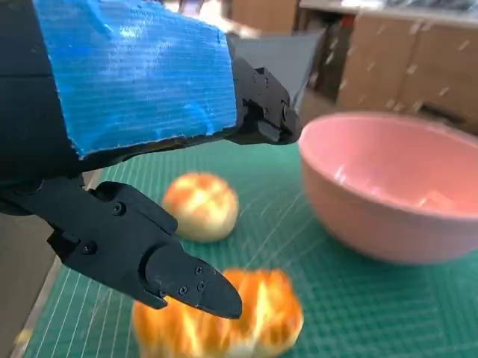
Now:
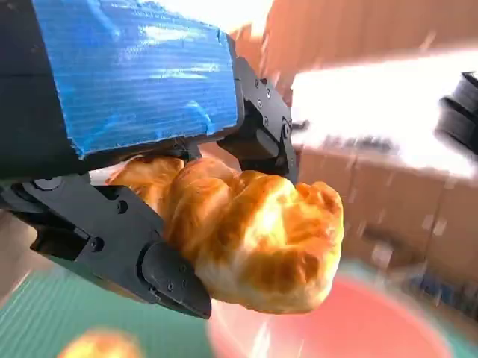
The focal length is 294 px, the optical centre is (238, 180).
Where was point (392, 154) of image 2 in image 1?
[476, 8]
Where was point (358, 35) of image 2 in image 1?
out of view
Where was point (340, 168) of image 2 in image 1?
[403, 34]
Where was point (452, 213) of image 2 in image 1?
out of view
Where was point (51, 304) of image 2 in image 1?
[148, 156]
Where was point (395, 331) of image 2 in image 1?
[471, 168]
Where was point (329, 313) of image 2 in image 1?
[402, 157]
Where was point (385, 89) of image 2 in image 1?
out of view
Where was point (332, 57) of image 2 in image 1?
out of view
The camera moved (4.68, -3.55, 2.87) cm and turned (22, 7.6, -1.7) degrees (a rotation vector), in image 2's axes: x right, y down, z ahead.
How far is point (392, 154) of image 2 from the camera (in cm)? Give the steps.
In image 1: (476, 8)
Lens distortion: small
With the camera's turn undone = (476, 8) rotated by (-22, -7.6, 1.7) degrees = (397, 150)
Parallax in x = 397 - 392 = 5 px, too small to triangulate
Estimated depth: about 221.8 cm
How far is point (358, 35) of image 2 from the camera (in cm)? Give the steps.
In image 1: out of view, so can't triangulate
Estimated depth: about 231.1 cm
